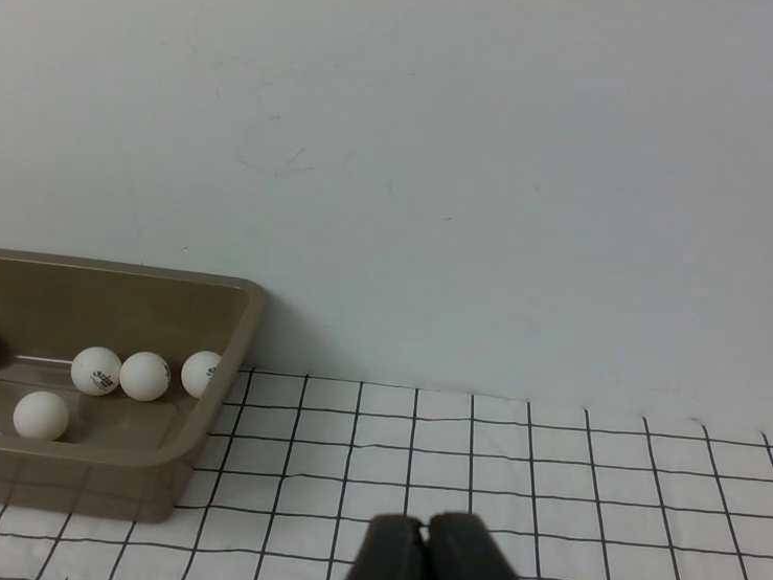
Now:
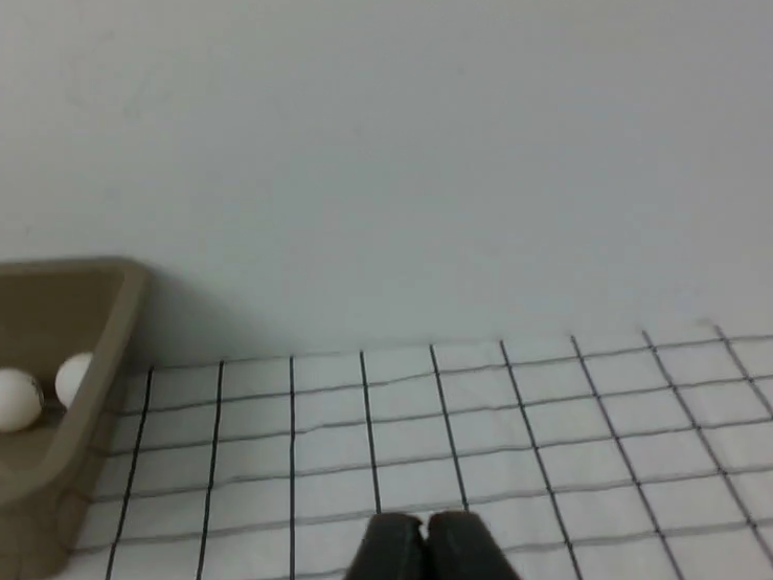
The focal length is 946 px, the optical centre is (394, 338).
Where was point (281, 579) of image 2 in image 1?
[323, 559]
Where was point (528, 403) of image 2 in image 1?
[537, 459]
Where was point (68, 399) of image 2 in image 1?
[196, 389]
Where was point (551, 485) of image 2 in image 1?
[538, 529]
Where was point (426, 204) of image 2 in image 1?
[487, 290]
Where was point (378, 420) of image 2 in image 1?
[418, 449]
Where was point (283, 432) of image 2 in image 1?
[344, 444]
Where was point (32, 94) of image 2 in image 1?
[207, 159]
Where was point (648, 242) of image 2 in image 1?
[658, 351]
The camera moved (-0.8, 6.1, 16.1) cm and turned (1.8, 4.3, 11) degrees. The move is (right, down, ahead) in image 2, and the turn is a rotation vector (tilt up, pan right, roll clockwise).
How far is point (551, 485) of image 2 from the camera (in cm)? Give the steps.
Match in image 1: (538, 529)
Lens distortion: small
Without the rotation = (538, 529) rotated by (-1.8, -4.3, -11) degrees = (504, 534)
Shift in y = 534 − 485 = 49 px
Pixels from centre = 534 − 338 = 196 px
Depth = (focal length × move down − pixels from centre × move ahead) ÷ shift = (946 × 6.1 − 196 × 16.1) ÷ 49 = (5770.6 − 3155.6) ÷ 49 = 2615 ÷ 49 = 53.4 cm
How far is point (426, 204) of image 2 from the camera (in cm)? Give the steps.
Match in image 1: (487, 290)
Lens distortion: small
Without the rotation = (487, 290) rotated by (-1.8, -4.3, -11) degrees = (408, 310)
Shift in y = 310 − 204 = 106 px
Pixels from centre = 310 − 338 = -28 px
Depth = (focal length × move down − pixels from centre × move ahead) ÷ shift = (946 × 6.1 − (-28) × 16.1) ÷ 106 = (5770.6 − (-450.8)) ÷ 106 = 6221.4 ÷ 106 = 58.7 cm
